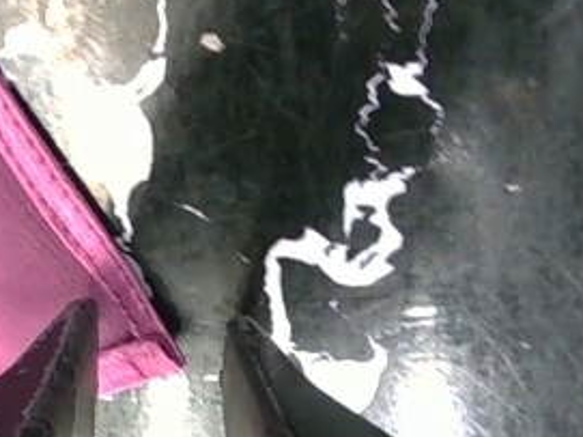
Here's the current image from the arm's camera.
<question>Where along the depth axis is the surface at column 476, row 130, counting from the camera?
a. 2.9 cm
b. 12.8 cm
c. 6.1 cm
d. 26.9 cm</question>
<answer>b</answer>
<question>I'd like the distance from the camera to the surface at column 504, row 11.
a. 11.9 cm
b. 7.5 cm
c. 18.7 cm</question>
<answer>a</answer>
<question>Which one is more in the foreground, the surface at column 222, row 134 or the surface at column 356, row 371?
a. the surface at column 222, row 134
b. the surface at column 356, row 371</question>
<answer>a</answer>
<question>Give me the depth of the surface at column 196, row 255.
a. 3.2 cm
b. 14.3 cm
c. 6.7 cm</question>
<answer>b</answer>
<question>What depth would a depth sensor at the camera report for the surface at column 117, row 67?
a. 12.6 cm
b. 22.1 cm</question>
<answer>a</answer>
